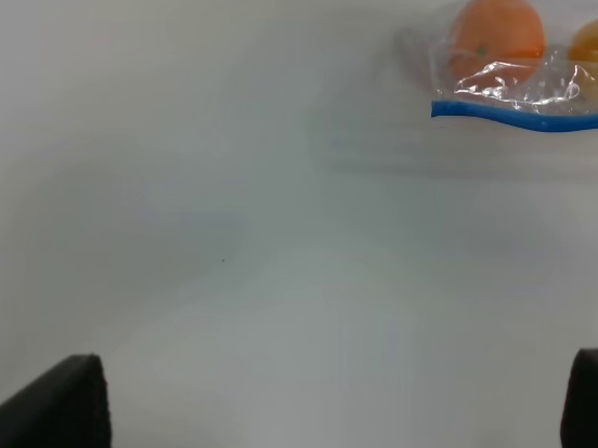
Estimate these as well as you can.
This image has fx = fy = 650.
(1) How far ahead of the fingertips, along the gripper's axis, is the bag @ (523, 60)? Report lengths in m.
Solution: 0.398 m
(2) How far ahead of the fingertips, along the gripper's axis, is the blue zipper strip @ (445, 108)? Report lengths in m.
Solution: 0.398 m
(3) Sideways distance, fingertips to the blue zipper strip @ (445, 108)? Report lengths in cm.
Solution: 9.2 cm right
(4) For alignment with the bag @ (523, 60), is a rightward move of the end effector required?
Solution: yes
